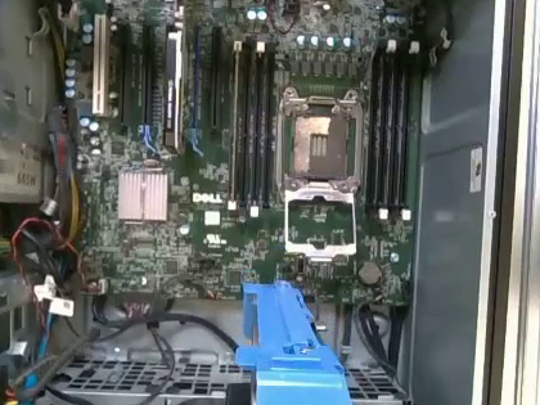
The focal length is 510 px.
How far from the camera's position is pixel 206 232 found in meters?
0.473

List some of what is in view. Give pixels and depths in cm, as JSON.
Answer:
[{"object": "blue bracket", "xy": [297, 385], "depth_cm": 10.7}]

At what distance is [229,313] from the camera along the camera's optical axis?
1.588 ft

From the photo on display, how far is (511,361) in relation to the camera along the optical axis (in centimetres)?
51.3

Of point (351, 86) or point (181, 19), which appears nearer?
point (181, 19)

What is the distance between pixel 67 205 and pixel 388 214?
0.284m

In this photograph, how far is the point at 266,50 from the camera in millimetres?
476

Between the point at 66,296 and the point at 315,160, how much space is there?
25.5cm

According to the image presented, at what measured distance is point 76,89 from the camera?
0.463 m

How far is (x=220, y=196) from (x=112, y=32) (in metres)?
0.177

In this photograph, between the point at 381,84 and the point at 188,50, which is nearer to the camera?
the point at 188,50

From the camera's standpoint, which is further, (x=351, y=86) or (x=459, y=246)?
(x=351, y=86)

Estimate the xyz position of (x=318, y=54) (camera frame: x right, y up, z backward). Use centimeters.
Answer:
(4.3, 13.5, -48.3)

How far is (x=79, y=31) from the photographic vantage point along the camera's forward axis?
1.524 feet

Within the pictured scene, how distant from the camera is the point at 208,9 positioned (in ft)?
1.565

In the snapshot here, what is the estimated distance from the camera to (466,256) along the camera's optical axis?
1.220 ft

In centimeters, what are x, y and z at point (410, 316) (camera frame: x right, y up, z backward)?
(13.3, -10.9, -48.3)

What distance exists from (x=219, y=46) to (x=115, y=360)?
31.1 cm
